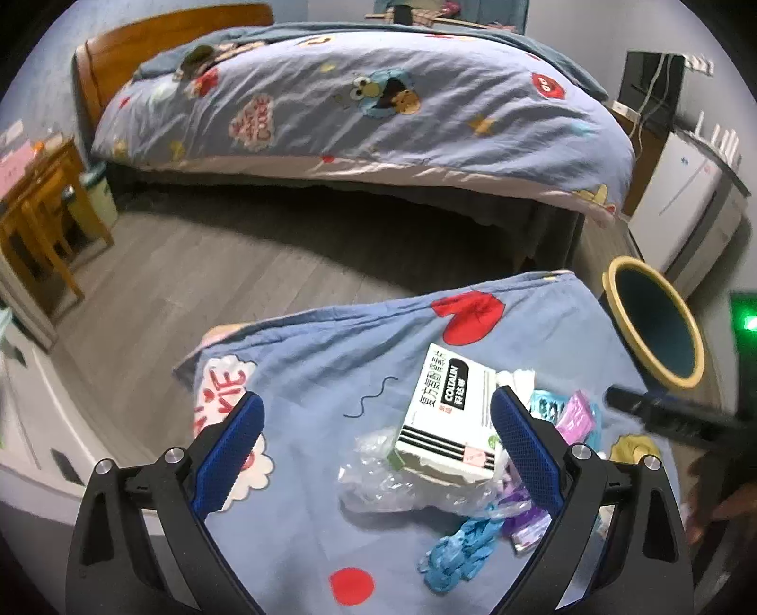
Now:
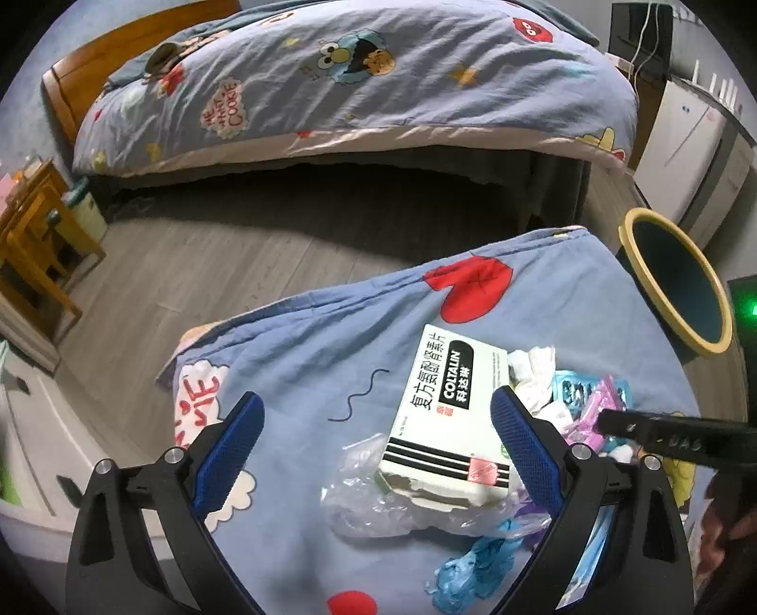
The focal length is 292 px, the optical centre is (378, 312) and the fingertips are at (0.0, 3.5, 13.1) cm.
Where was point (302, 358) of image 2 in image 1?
[324, 362]
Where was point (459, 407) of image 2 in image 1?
[456, 408]
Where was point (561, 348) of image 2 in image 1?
[541, 372]
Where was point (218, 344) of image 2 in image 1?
[246, 342]
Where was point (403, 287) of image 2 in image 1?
[413, 312]
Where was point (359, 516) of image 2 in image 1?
[372, 491]
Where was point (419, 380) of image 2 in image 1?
[425, 385]
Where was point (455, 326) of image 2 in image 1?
[454, 347]
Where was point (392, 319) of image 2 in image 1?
[402, 337]
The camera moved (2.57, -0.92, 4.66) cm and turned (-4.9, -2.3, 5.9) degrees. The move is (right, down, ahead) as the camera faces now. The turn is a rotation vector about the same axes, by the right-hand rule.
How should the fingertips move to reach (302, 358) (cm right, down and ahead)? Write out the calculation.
In image 1: (324, 362)
Lens distortion: small
Without the rotation = (324, 362) rotated by (4.9, 2.3, -5.9) degrees = (341, 341)
Shift in x = 341 - 302 = 39 px
Pixels from centre = 341 - 378 = -37 px
Depth = (focal length · move right - pixels from centre · move ahead) / shift = (292 · 2.57 - (-37) · 4.66) / 39 = (750.44 - (-172.42)) / 39 = 922.86 / 39 = 23.7 cm
Right of the camera ≈ -6.4 cm
Down from the camera ≈ 3.9 cm
From the fingertips = (right, down, depth) - fingertips = (-6.4, 3.9, 23.7) - (0.0, 3.5, 13.1) = (-6.4, 0.4, 10.6) cm
Is that point where the fingertips would close? no
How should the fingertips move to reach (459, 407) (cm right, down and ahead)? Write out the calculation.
In image 1: (456, 408)
Lens distortion: small
Without the rotation = (456, 408) rotated by (4.9, 2.3, -5.9) degrees = (475, 373)
Shift in y = 373 - 407 = -34 px
Pixels from centre = 373 - 312 = 61 px
Depth = (focal length · move down - pixels from centre · move ahead) / shift = (292 · (-0.92) - 61 · 4.66) / (-34) = (-268.64 - 284.26) / (-34) = -552.9 / (-34) = 16.3 cm
Right of the camera ≈ 4.8 cm
Down from the camera ≈ 5.7 cm
From the fingertips = (right, down, depth) - fingertips = (4.8, 5.7, 16.3) - (0.0, 3.5, 13.1) = (4.8, 2.2, 3.2) cm
Is that point where the fingertips would close? no
